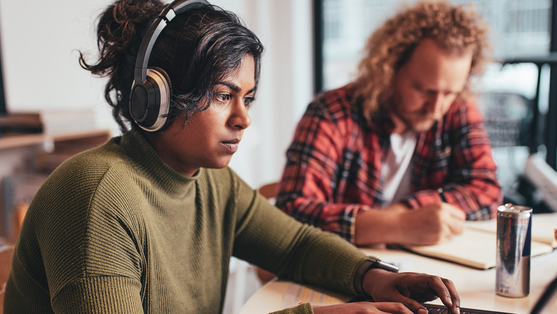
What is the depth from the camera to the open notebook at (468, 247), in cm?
124.4
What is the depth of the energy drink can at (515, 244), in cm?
99.2
